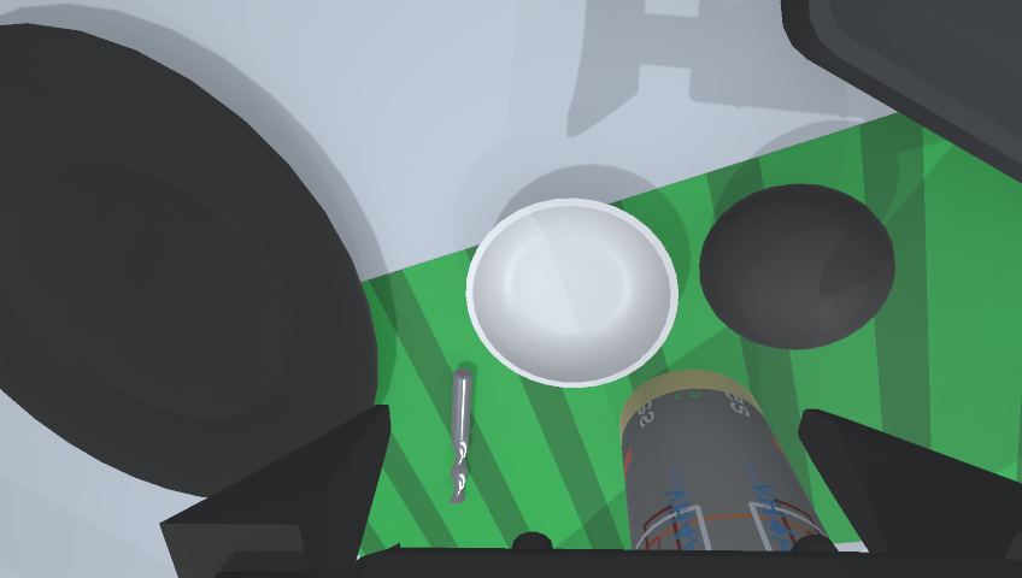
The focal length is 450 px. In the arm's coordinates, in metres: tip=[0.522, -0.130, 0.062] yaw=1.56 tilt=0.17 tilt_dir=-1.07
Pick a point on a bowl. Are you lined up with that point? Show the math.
Bowl: at (571, 293)
Where the gripper would land: (590, 263)
Gap right in the image ≈ -0.008 m
Gap up in the image ≈ -0.015 m
Image right, in the arm's axes = (cos(yaw), sin(yaw)) = (cos(1.56), sin(1.56)) = (0.011, 1.000)
Image up, in the arm's axes = (-sin(yaw), cos(yaw)) = (-1.000, 0.011)
Move = gap right × image right + gap up × image up = -0.008 × (0.011, 1.000) + (-0.015) × (-1.000, 0.011) = (0.015, -0.008) m
Target = tip + move = (0.522, -0.130) + (0.015, -0.008) = (0.537, -0.138) m
Distance to move = √(0.015² + (-0.008)²) = 0.017 m
Lined up (within 0.02 m)? 0.017 < 0.02, so yes
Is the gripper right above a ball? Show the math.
Ball: at (797, 266)
Where the gripper would land: (590, 263)
Gap right in the image ≈ 0.058 m
Gap up in the image ≈ 0.023 m
Image right, in the arm's axes = (cos(yaw), sin(yaw)) = (cos(1.56), sin(1.56)) = (0.011, 1.000)
Image up, in the arm's axes = (-sin(yaw), cos(yaw)) = (-1.000, 0.011)
Move = gap right × image right + gap up × image up = 0.058 × (0.011, 1.000) + 0.023 × (-1.000, 0.011) = (-0.022, 0.058) m
Target = tip + move = (0.522, -0.130) + (-0.022, 0.058) = (0.500, -0.072) m
Distance to move = √((-0.022)² + 0.058²) = 0.062 m
Lined up (within 0.02 m)? 0.062 ≥ 0.02, so no
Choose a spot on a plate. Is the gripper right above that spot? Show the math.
Plate: at (164, 271)
Where the gripper would land: (590, 263)
Gap right in the image ≈ -0.216 m
Gap up in the image ≈ -0.018 m
Image right, in the arm's axes = (cos(yaw), sin(yaw)) = (cos(1.56), sin(1.56)) = (0.011, 1.000)
Image up, in the arm's axes = (-sin(yaw), cos(yaw)) = (-1.000, 0.011)
Move = gap right × image right + gap up × image up = -0.216 × (0.011, 1.000) + (-0.018) × (-1.000, 0.011) = (0.016, -0.216) m
Target = tip + move = (0.522, -0.130) + (0.016, -0.216) = (0.538, -0.346) m
Distance to move = √(0.016² + (-0.216)²) = 0.217 m
Lined up (within 0.02 m)? 0.217 ≥ 0.02, so no
